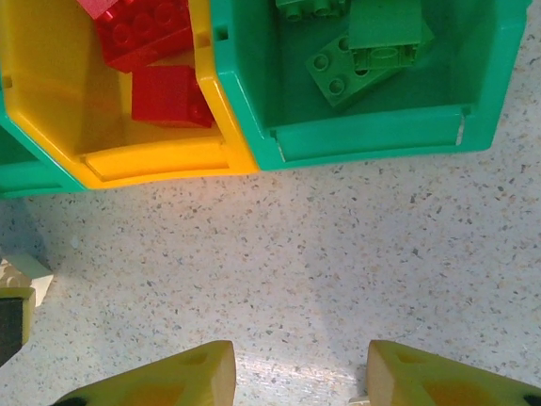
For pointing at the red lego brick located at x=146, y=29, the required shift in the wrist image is up.
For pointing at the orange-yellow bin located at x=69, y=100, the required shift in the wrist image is up.
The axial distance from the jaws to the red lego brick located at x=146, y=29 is 18.6 centimetres.
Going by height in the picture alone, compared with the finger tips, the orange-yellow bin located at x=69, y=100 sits higher.
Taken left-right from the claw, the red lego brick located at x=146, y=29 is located 9.4 centimetres to the left.
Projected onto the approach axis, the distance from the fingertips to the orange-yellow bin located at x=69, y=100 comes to 16.2 centimetres.
